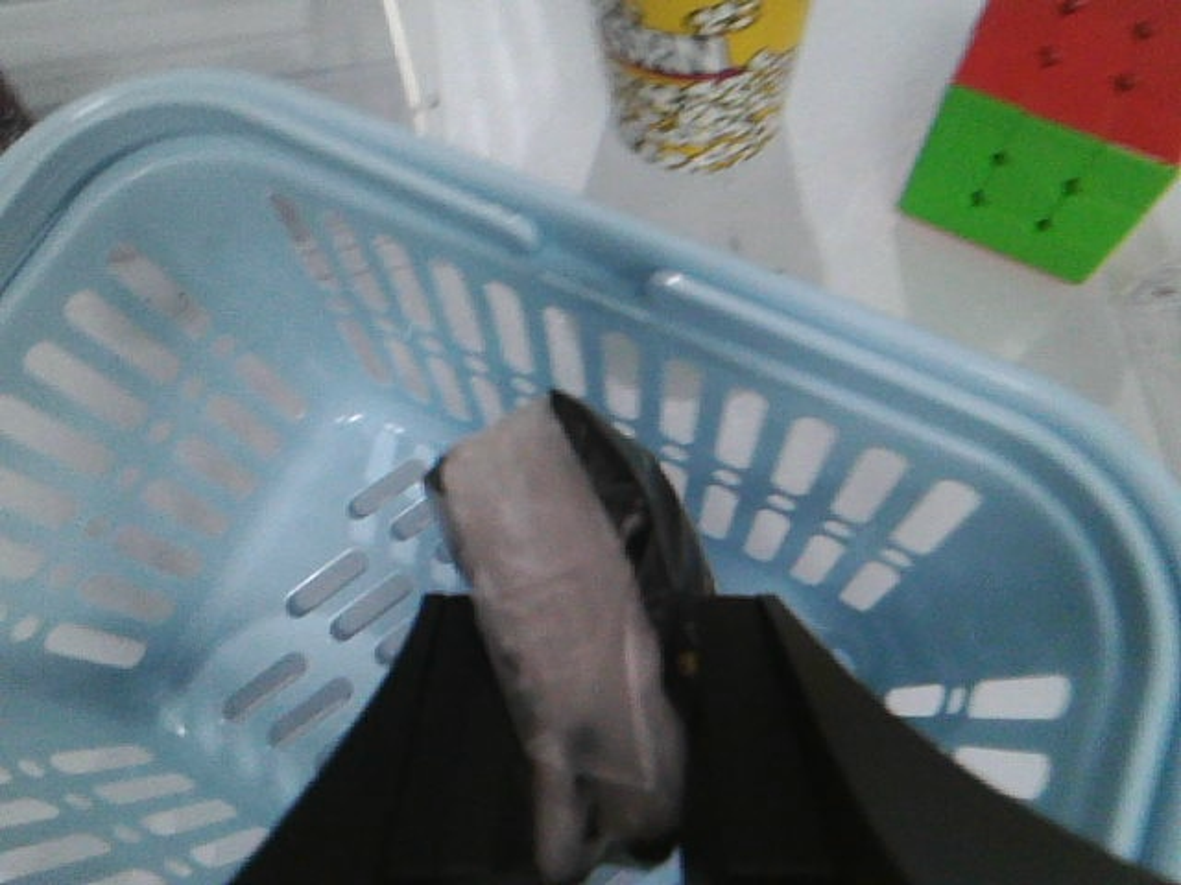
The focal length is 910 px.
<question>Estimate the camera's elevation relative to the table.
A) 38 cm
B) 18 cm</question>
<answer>A</answer>
